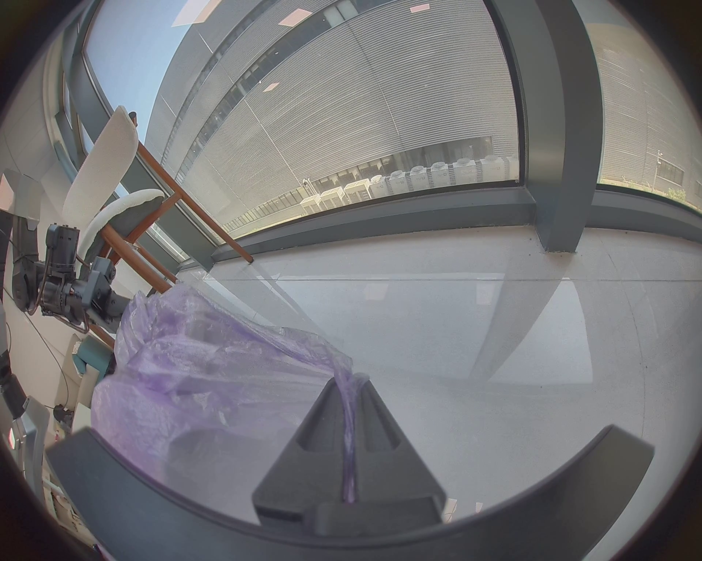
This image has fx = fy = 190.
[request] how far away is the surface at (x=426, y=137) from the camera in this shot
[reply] about 0.312 metres
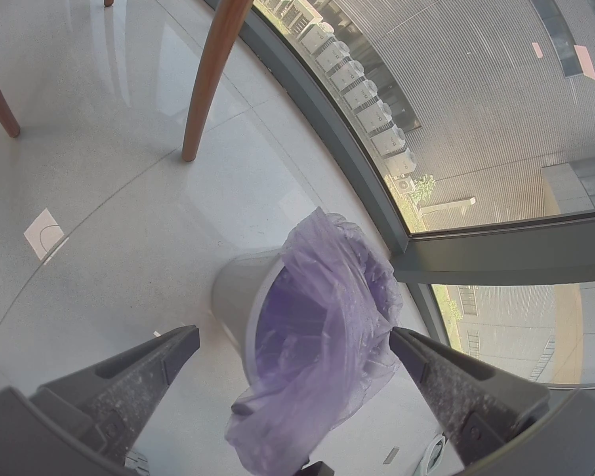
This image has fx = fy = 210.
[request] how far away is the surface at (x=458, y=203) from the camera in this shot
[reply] about 0.521 metres
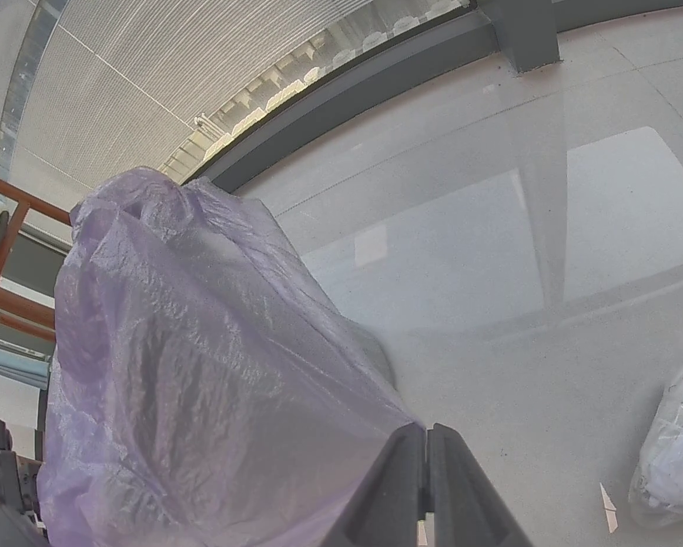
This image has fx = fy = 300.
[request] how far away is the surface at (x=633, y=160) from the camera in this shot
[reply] about 0.196 metres
